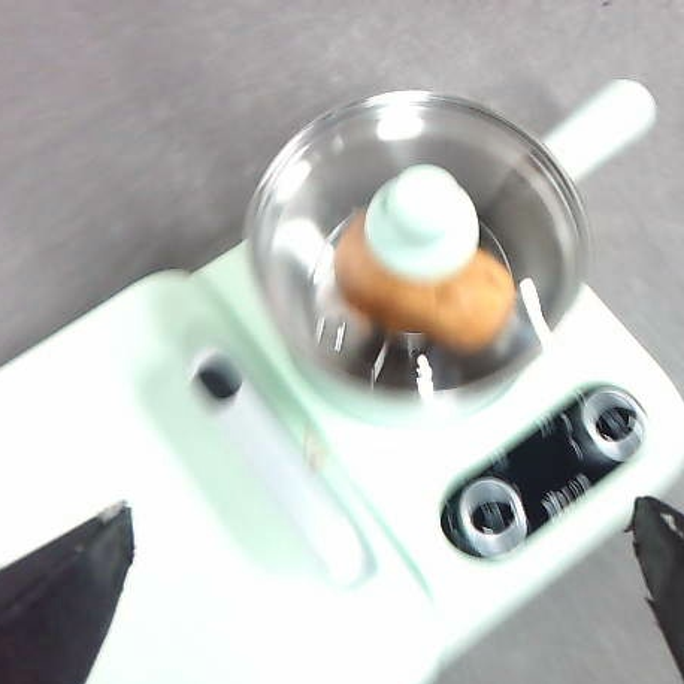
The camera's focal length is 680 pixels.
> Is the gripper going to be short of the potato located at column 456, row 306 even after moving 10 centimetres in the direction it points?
Yes
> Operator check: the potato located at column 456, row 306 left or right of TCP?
right
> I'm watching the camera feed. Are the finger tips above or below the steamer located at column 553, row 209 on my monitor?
Below
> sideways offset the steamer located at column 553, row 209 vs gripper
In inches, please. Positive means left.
-3.0
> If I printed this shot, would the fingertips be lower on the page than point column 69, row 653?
No
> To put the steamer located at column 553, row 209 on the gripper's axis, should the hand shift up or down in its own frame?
up
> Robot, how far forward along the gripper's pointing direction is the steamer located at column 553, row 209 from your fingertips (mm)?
212
